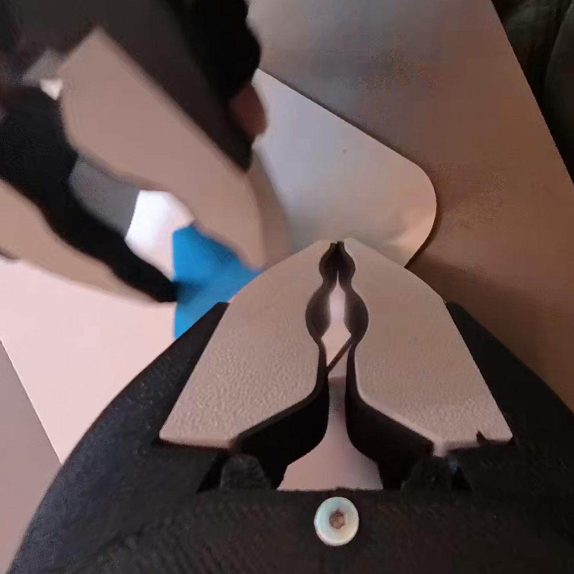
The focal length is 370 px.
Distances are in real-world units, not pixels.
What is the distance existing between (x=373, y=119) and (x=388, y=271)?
0.078 m

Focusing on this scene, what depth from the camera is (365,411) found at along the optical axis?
0.227 feet

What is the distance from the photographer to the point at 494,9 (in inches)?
4.87

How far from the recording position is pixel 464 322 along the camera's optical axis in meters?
0.085

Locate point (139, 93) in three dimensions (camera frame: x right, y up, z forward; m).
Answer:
(-0.030, 0.041, 0.081)

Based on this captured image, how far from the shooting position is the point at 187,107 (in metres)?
0.083

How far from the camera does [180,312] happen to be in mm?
158

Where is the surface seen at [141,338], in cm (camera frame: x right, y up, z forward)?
(-7.2, -2.6, 20.4)

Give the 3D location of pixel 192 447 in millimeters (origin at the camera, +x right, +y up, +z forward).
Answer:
(-15, -27, 67)

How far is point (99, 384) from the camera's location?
21.8 centimetres

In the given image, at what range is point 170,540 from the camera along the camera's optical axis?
5.2cm

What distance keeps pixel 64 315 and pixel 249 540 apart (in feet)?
0.748

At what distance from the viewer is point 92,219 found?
132mm

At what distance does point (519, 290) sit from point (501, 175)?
0.041 meters

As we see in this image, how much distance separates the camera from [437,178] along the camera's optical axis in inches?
5.14
